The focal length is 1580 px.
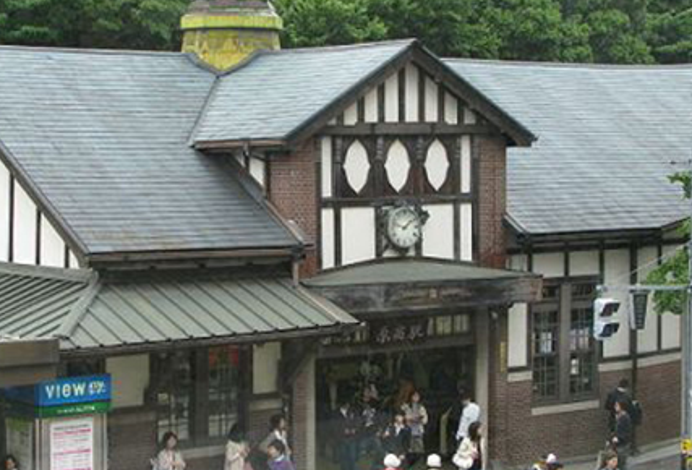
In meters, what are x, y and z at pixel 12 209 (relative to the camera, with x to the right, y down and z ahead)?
(-5.50, -0.41, 25.89)

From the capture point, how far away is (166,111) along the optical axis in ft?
94.2

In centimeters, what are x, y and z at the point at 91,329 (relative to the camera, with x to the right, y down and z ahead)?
(-368, 137, 2275)

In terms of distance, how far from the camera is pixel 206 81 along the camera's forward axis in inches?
1193

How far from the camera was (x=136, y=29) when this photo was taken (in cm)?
4824

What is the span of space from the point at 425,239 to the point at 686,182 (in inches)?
186

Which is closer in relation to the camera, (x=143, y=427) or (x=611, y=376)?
(x=143, y=427)

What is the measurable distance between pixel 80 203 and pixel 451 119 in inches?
287

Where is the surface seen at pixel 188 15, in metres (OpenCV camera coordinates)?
(-3.16, -4.41, 31.66)

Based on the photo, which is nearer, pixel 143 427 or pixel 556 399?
pixel 143 427

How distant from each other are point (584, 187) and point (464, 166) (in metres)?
4.00

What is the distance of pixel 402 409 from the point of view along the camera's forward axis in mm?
28486

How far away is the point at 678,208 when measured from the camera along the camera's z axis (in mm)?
32566

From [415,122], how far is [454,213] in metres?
1.97

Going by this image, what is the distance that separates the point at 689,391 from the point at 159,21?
2570 cm

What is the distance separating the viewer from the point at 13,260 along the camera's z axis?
26.0 metres

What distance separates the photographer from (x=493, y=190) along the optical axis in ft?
96.0

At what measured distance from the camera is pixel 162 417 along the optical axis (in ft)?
82.4

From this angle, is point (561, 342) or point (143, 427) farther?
point (561, 342)

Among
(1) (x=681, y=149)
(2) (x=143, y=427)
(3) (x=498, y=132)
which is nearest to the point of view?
(2) (x=143, y=427)

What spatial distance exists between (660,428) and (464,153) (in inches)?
316

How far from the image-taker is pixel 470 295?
90.7ft

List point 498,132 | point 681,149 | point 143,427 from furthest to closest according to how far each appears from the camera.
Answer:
point 681,149, point 498,132, point 143,427
